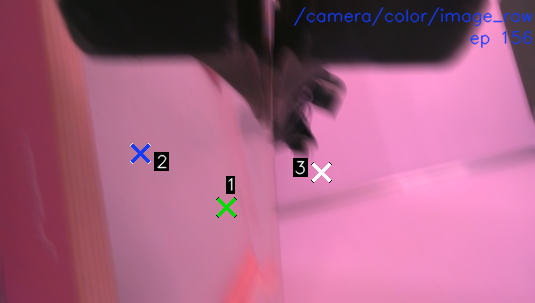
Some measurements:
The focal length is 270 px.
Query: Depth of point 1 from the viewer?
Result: approximately 0.351 meters
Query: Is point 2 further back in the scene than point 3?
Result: no
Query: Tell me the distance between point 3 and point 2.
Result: approximately 0.807 meters
